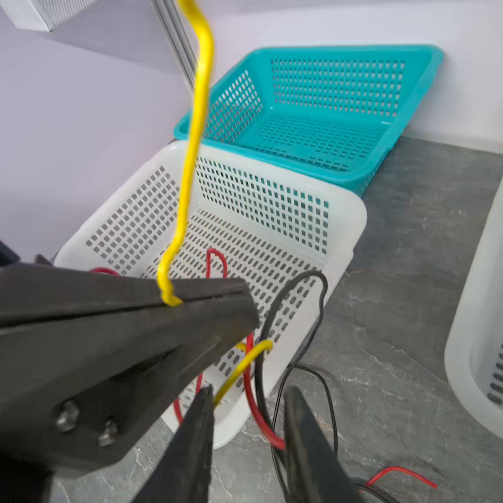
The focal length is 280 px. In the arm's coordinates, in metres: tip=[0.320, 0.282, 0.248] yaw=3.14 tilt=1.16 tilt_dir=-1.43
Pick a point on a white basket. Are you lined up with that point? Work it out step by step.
White basket: at (342, 204)
Going straight down, the gripper lands at: (322, 451)
Error right in the image: about 0.065 m
Error up in the image: about 0.194 m
Image right, in the arm's axes = (cos(yaw), sin(yaw)) = (cos(3.14), sin(3.14)) = (-1.000, 0.002)
Image up, in the arm's axes = (-sin(yaw), cos(yaw)) = (-0.002, -1.000)
Move = error right * image right + error up * image up = 0.065 * (-1.000, 0.002) + 0.194 * (-0.002, -1.000) = (-0.065, -0.194) m
Goal = tip + move = (0.320, 0.282) + (-0.065, -0.194) = (0.255, 0.088) m
Length of the move = sqrt((-0.065)^2 + (-0.194)^2) = 0.205 m
Lined up (within 0.02 m)? 0.205 >= 0.02, so no
